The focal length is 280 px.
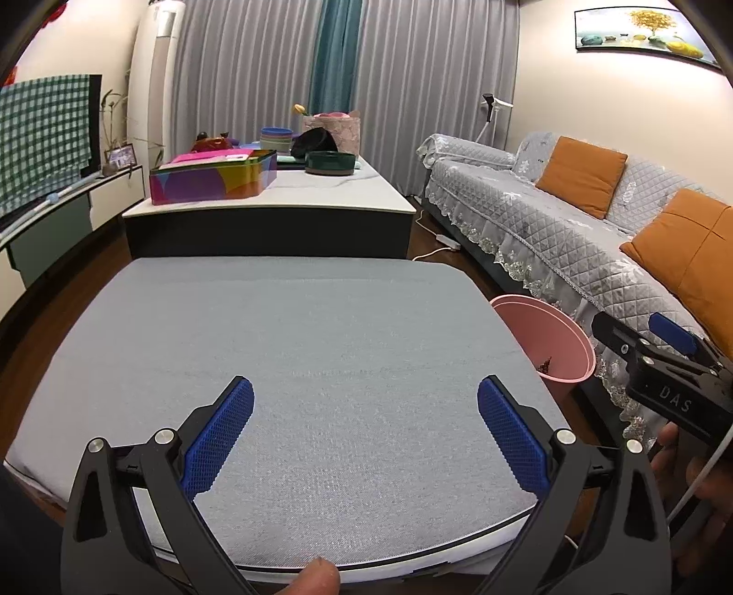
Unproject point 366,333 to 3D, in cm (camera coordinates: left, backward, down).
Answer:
(0.0, -35.8, 4.5)

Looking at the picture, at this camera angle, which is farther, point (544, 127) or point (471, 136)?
point (471, 136)

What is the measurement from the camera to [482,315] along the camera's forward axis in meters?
0.42

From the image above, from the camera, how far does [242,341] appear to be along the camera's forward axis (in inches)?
12.45

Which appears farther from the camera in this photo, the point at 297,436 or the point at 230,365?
the point at 230,365

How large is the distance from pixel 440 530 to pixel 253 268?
0.46 metres

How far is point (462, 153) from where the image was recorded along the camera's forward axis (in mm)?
1658

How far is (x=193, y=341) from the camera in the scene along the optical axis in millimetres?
303

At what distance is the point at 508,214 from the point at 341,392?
0.98 metres

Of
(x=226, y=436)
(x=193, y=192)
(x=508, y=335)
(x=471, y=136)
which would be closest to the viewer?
(x=226, y=436)

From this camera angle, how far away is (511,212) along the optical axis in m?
0.93

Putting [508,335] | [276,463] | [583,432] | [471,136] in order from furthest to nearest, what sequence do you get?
[471,136] → [583,432] → [508,335] → [276,463]

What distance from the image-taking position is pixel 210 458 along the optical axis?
0.07 meters

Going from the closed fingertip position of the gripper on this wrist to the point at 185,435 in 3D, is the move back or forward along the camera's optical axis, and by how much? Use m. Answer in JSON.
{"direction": "back", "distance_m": 0.065}

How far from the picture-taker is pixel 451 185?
1421mm

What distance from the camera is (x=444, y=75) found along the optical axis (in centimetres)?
174.2

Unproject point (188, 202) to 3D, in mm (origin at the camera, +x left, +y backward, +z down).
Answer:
(346, -446, -186)

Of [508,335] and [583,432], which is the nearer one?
[508,335]

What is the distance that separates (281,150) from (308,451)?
93.5cm

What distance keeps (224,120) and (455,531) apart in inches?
100.62

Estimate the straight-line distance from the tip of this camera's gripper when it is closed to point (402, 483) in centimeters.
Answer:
14.3

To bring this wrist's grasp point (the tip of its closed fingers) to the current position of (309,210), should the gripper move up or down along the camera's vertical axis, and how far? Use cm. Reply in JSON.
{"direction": "up", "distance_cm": 18.6}

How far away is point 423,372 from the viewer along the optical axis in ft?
1.02

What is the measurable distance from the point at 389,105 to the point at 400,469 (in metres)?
2.39

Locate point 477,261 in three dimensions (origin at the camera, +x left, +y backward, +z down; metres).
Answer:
(-0.509, -1.223, -0.172)

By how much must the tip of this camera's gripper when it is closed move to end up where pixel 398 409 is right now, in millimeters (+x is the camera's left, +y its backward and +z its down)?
(-32, -136, 77)

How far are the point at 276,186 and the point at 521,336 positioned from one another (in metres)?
0.65
